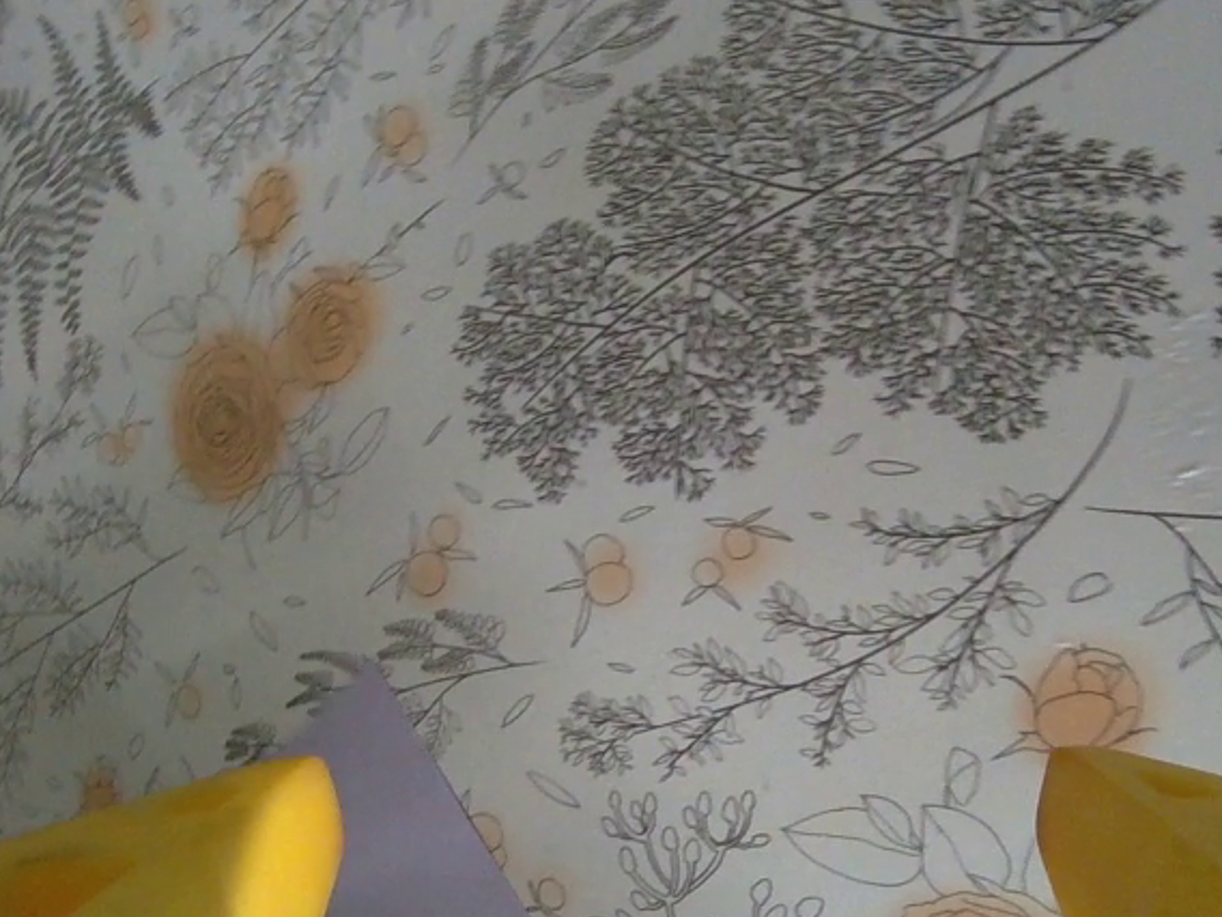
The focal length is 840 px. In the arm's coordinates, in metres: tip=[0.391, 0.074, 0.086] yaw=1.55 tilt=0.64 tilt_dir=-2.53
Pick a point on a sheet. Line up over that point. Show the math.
Sheet: pixel (405, 853)
Going straight down, the gripper lands at: (841, 683)
Offset right in the image ≈ -0.106 m
Offset up in the image ≈ -0.046 m
Image right, in the arm's axes = (cos(yaw), sin(yaw)) = (cos(1.55), sin(1.55)) = (0.021, 1.000)
Image up, in the arm's axes = (-sin(yaw), cos(yaw)) = (-1.000, 0.021)
Move = offset right × image right + offset up × image up = -0.106 × (0.021, 1.000) + (-0.046) × (-1.000, 0.021) = (0.044, -0.107) m
Target = tip + move = (0.391, 0.074) + (0.044, -0.107) = (0.435, -0.033) m
Length of the move = √(0.044² + (-0.107)²) = 0.116 m
Already lined up (within 0.02 m)? 0.116 ≥ 0.02, so no
